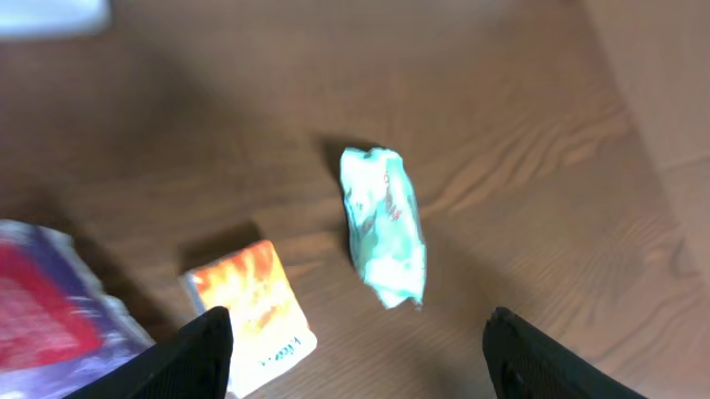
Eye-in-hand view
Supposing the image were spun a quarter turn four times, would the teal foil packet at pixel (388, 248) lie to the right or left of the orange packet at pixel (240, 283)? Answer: Right.
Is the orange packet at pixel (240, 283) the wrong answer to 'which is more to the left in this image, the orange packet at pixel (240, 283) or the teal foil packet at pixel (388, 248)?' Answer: No.
